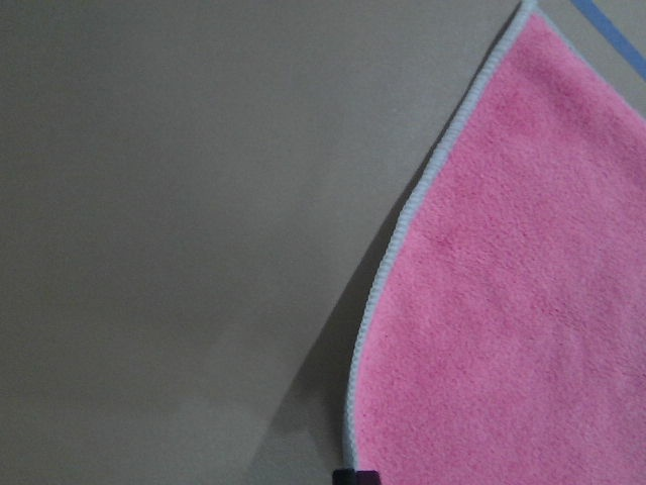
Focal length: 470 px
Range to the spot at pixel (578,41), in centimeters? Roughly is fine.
24 cm.
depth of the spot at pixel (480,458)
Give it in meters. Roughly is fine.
0.21 m.
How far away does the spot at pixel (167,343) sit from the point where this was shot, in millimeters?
174 mm.
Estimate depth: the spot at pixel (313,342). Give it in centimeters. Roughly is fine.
19 cm.
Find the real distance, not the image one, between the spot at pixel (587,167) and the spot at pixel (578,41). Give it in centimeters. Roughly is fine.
6 cm.
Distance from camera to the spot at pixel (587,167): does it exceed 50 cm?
Nope.
